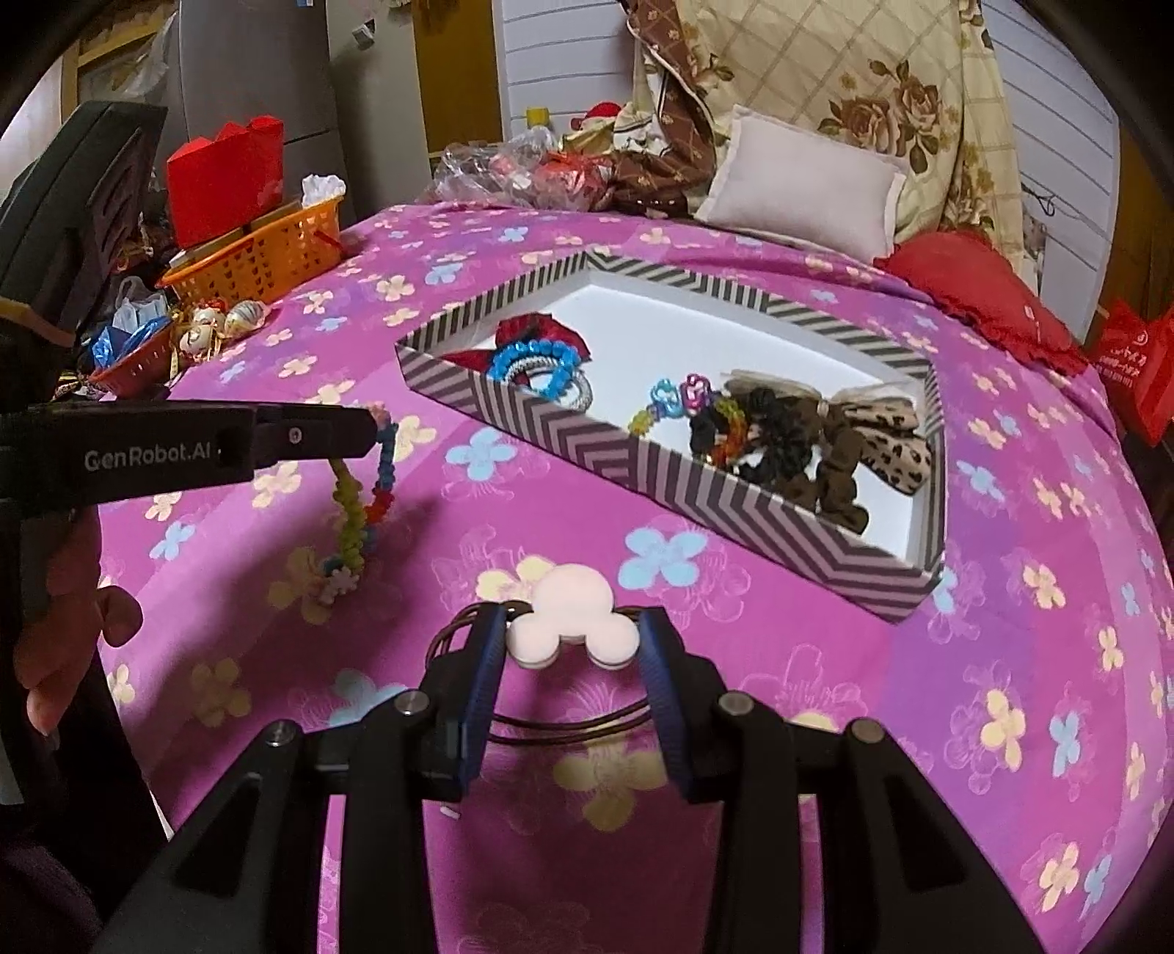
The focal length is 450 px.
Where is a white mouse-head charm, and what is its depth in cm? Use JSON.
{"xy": [572, 601], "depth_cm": 12.6}
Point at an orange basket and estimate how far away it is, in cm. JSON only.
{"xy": [263, 266], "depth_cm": 47.6}
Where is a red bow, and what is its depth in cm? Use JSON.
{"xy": [536, 326], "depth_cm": 29.8}
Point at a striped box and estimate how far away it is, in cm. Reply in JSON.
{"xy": [833, 558], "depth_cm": 15.7}
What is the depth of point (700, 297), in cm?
34.3
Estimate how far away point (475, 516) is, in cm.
21.2
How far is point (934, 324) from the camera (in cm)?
38.5
